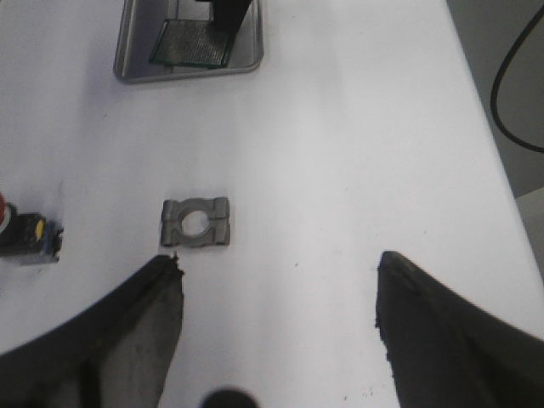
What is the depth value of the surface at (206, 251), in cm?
Its depth is about 32.2 cm.

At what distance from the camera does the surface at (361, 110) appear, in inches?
Somewhere near 14.3 in.

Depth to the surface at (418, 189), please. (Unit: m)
Estimated at 0.324 m.

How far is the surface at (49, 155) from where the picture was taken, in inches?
Somewhere near 14.9 in.

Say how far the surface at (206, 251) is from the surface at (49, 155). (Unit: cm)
That's roughly 17.8 cm.

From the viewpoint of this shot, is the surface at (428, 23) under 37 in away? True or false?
True.

